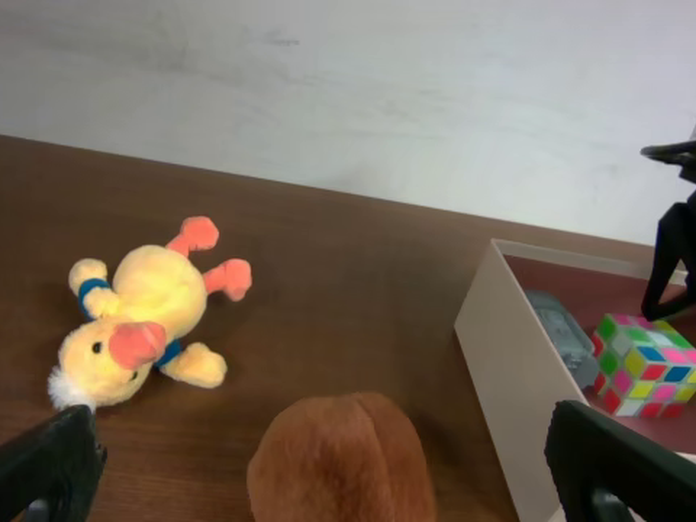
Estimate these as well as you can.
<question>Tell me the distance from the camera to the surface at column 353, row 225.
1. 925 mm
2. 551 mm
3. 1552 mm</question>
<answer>2</answer>
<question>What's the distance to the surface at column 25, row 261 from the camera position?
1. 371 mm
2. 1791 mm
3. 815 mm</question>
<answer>1</answer>
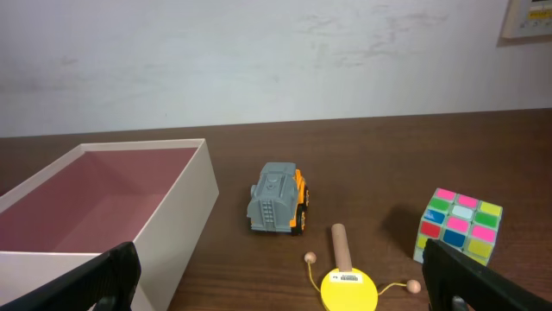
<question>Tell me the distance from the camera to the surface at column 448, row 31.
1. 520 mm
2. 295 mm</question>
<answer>1</answer>
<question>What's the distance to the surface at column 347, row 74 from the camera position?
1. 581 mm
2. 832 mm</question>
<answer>1</answer>
